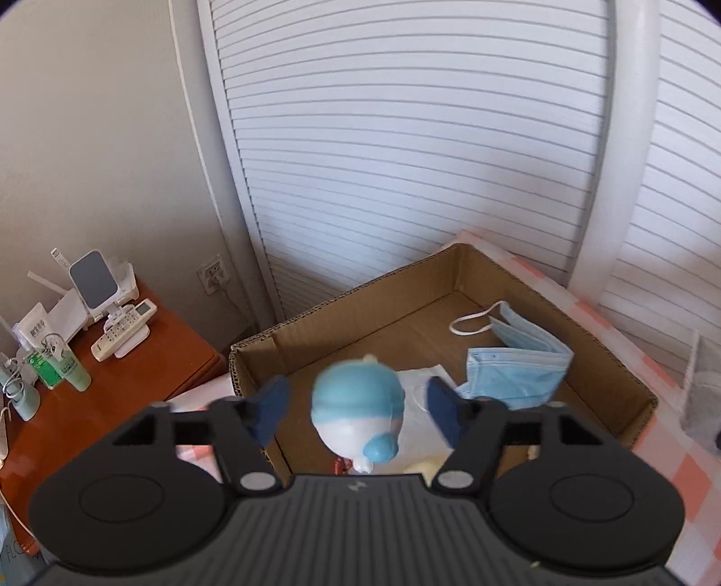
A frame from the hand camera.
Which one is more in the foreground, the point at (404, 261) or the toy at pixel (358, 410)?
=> The toy at pixel (358, 410).
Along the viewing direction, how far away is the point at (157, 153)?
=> Somewhere near 0.598 m.
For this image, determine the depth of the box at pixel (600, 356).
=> The camera is 0.216 m from the box at pixel (600, 356).
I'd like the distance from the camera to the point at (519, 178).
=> Looks like 0.379 m.
